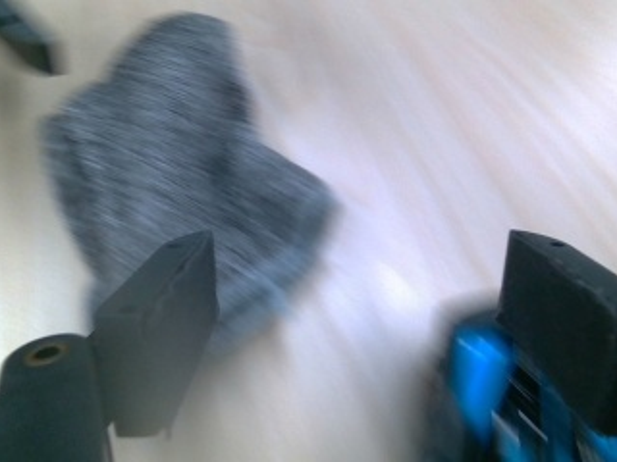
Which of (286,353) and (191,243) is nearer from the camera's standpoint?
(191,243)

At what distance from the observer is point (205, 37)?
178 mm

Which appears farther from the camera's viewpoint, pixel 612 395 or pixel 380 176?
pixel 380 176

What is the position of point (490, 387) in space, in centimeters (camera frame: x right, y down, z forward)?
(5.6, 4.8, 12.7)

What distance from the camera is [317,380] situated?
0.158m

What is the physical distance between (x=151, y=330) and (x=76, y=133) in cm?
13.6

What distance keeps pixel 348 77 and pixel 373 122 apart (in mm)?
37

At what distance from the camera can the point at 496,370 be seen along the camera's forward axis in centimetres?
12.7

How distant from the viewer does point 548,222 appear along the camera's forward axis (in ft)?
0.619

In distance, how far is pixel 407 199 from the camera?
197 mm

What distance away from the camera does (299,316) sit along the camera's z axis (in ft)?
0.559

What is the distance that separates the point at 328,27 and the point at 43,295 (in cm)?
21.5

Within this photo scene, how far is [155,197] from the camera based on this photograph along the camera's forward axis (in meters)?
0.162

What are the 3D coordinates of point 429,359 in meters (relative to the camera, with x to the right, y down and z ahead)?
(0.047, 0.050, 0.160)

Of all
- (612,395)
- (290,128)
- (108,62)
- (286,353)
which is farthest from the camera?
(108,62)

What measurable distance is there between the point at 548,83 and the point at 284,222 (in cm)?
18.4

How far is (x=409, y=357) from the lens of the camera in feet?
0.527

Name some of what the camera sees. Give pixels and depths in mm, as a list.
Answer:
- grey glove (184, 193): 164 mm
- blue toy car (494, 405): 125 mm
